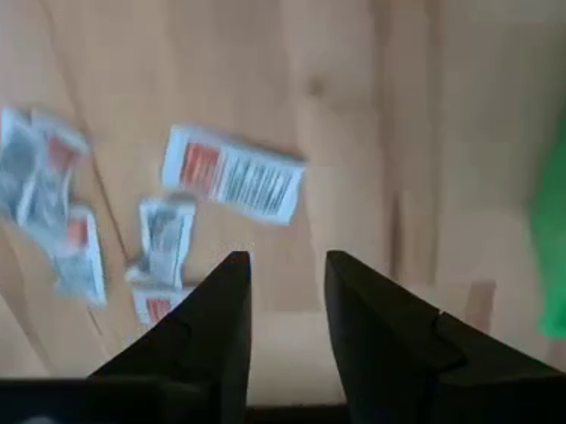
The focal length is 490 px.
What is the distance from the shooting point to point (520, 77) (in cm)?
19.2

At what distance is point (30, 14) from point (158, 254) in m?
0.123

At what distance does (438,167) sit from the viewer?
0.215 meters

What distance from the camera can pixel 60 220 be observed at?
232 millimetres

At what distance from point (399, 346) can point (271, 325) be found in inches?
8.17

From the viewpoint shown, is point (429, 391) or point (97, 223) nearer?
point (429, 391)

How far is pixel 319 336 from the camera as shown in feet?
0.905

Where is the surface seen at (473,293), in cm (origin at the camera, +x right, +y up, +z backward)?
(9.5, -4.1, -25.4)

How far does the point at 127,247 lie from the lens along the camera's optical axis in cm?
24.5

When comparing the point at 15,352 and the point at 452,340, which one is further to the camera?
the point at 15,352

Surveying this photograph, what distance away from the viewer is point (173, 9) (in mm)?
180

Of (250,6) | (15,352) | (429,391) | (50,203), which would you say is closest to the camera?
(429,391)

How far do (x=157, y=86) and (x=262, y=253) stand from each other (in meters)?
0.095

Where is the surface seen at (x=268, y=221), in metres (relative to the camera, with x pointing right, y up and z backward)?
(-0.007, -0.004, -0.233)

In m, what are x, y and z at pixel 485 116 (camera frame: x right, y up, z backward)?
(0.081, 0.039, -0.201)

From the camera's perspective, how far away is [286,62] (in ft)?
0.626

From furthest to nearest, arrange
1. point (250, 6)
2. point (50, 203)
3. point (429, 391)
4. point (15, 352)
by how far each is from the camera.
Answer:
point (15, 352) > point (50, 203) > point (250, 6) > point (429, 391)

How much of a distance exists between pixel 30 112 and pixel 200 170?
0.255 ft

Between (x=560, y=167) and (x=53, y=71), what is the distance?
0.209 metres

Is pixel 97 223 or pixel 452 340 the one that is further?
pixel 97 223

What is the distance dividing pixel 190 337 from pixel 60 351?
10.43 inches

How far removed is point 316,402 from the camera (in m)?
0.308

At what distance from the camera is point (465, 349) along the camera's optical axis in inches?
2.68
